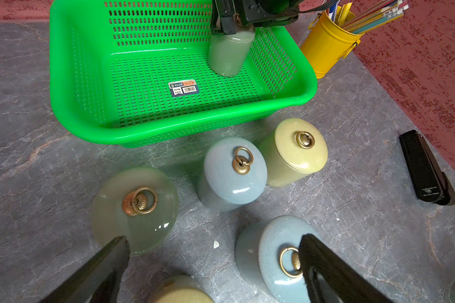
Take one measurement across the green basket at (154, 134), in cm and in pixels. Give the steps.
Real size ≈ 37.6 cm
Opposite edges: (49, 66), (311, 66)
Size in pixels = 311 − 49 = 262 px
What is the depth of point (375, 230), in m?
0.32
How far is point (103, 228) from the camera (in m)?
0.16
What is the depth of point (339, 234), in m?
0.30
